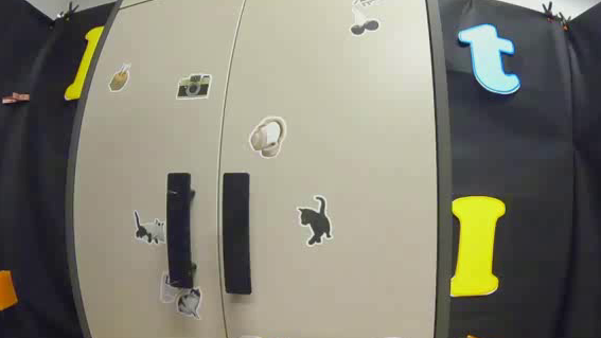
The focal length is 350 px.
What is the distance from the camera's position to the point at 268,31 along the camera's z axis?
0.44 metres

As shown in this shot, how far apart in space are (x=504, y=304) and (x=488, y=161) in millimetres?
448

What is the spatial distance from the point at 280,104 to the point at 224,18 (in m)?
0.21

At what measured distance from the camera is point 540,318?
664 mm

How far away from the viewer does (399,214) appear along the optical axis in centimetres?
35.7

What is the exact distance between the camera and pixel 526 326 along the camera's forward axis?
675 mm

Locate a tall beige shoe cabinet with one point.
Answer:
[316, 154]

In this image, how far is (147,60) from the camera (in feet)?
1.65

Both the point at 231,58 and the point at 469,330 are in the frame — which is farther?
the point at 469,330

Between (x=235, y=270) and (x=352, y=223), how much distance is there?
0.486 ft

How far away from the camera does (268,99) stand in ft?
1.38

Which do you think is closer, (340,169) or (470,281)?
(340,169)

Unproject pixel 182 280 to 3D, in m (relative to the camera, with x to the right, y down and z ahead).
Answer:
(-0.152, 0.151, 0.385)

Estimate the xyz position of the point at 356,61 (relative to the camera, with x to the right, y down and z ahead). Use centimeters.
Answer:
(6.5, -15.2, 40.0)

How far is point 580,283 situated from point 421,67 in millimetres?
792

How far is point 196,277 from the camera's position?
0.41 metres

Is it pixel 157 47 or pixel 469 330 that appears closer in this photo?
pixel 157 47

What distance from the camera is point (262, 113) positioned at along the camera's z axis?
41.9cm
